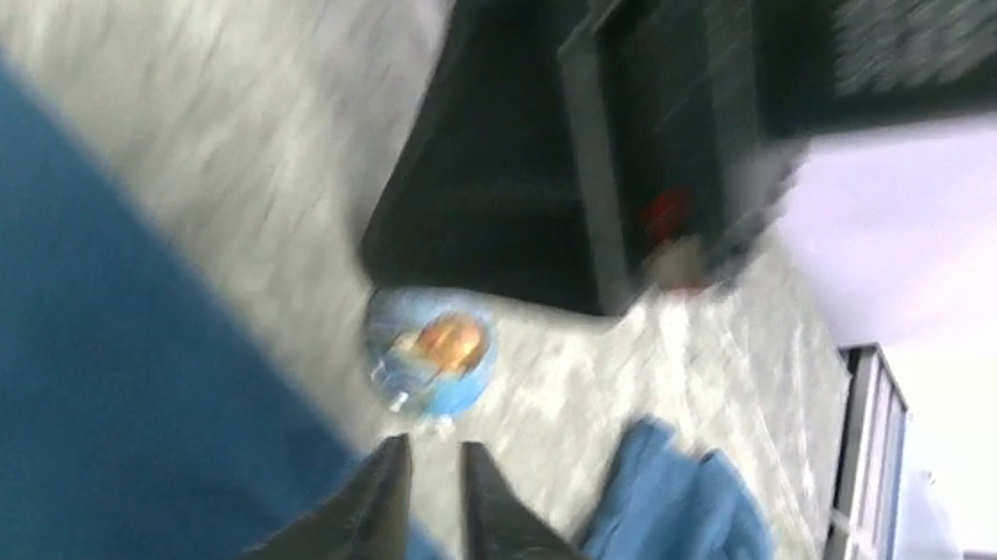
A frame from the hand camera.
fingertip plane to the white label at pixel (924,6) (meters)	0.020
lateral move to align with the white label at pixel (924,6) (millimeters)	right: 70
